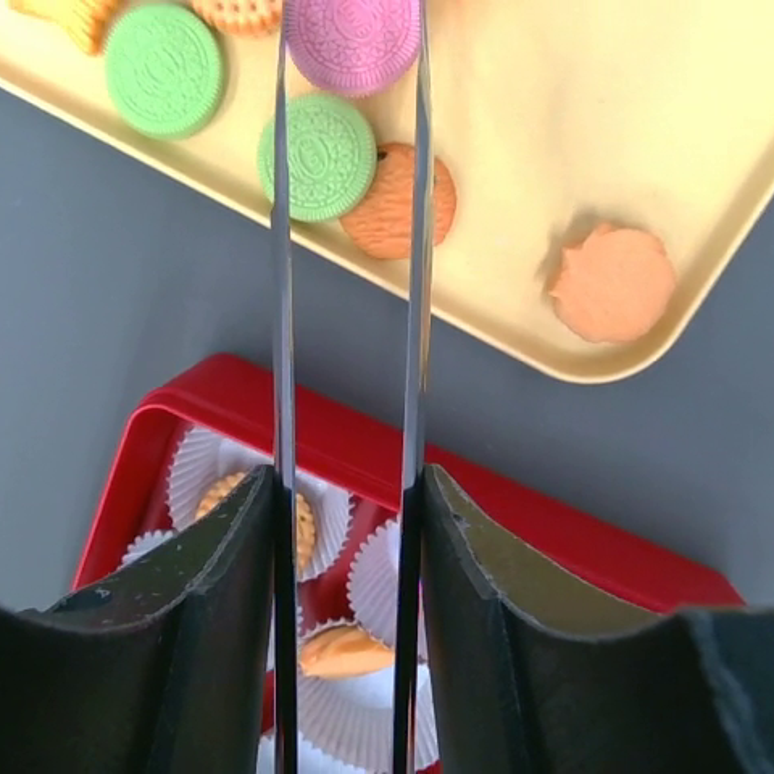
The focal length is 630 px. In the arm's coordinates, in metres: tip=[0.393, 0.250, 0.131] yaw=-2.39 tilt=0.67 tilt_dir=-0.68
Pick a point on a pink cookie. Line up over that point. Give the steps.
Pink cookie: pixel (349, 47)
Spot straight below the gripper: (383, 385)
Gap right in the image ≈ -0.006 m
Gap up in the image ≈ 0.107 m
Image right, in the arm's axes = (cos(yaw), sin(yaw)) = (cos(-2.39), sin(-2.39)) = (-0.731, -0.683)
Image up, in the arm's axes = (-sin(yaw), cos(yaw)) = (0.683, -0.731)
Move = gap right × image right + gap up × image up = -0.006 × (-0.731, -0.683) + 0.107 × (0.683, -0.731) = (0.077, -0.074) m
Target = tip + move = (0.393, 0.250) + (0.077, -0.074) = (0.470, 0.176) m
Length of the move = √(0.077² + (-0.074)²) = 0.107 m
Already lined up (within 0.02 m)? 0.107 ≥ 0.02, so no
